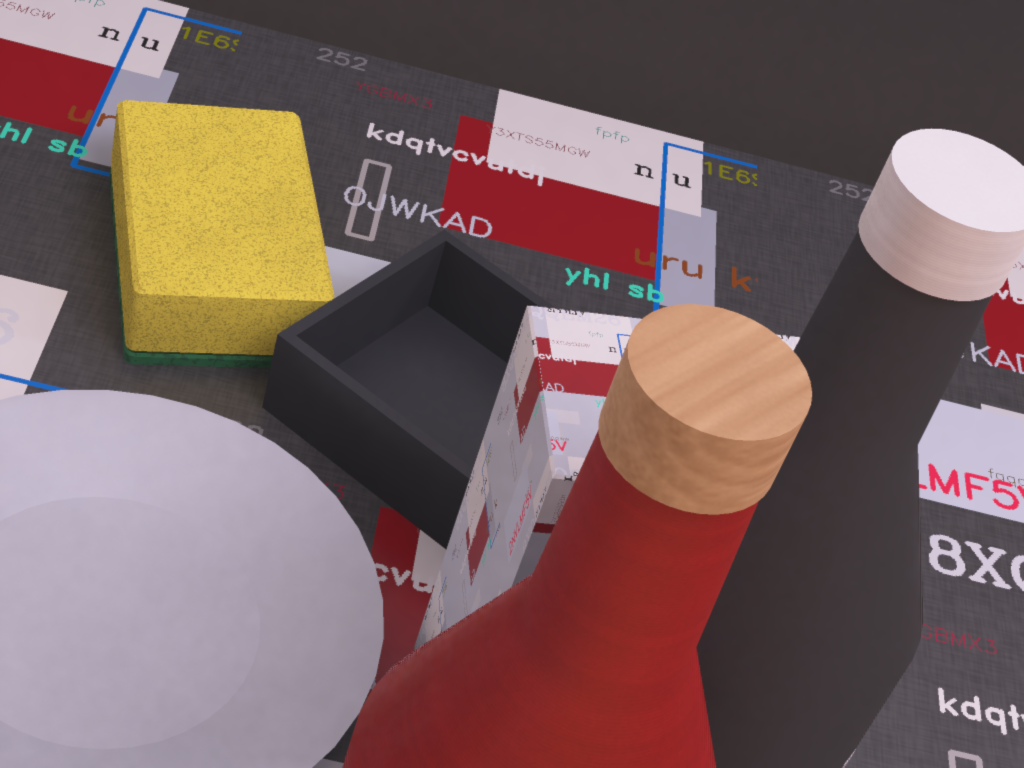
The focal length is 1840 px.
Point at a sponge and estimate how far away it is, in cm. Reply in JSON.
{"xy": [212, 233], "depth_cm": 68.2}
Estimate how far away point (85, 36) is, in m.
0.814
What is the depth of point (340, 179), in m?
0.785
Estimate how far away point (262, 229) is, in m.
0.690
